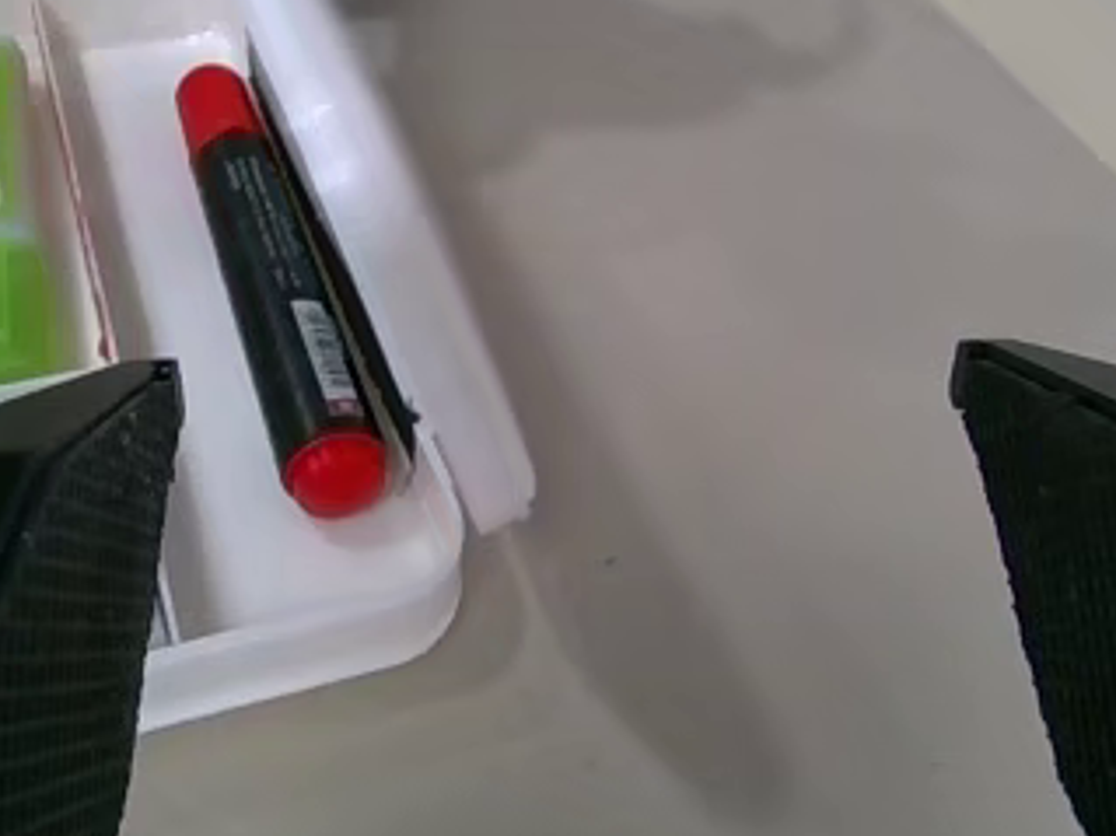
Prompt: width of the red marker?
Response: roughly 1.8cm

Prompt: What's the distance to the red marker from the camera position?
Response: Looks like 22.1cm.

